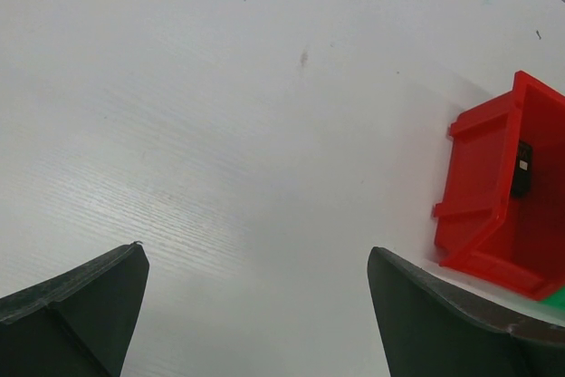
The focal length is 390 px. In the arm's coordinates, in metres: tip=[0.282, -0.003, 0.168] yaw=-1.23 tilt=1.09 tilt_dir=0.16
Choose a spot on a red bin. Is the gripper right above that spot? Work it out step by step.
Red bin: at (517, 238)
Where the gripper would land: (195, 265)
Gap right in the image ~ 0.336 m
Gap up in the image ~ 0.032 m
Image right, in the arm's axes = (cos(yaw), sin(yaw)) = (cos(-1.23), sin(-1.23)) = (0.334, -0.942)
Image up, in the arm's axes = (-sin(yaw), cos(yaw)) = (0.942, 0.334)
Move = gap right * image right + gap up * image up = 0.336 * (0.334, -0.942) + 0.032 * (0.942, 0.334) = (0.142, -0.306) m
Goal = tip + move = (0.282, -0.003) + (0.142, -0.306) = (0.424, -0.309) m
Distance to move = sqrt(0.142**2 + (-0.306)**2) = 0.337 m
Lined up (within 0.02 m)? 0.337 >= 0.02, so no
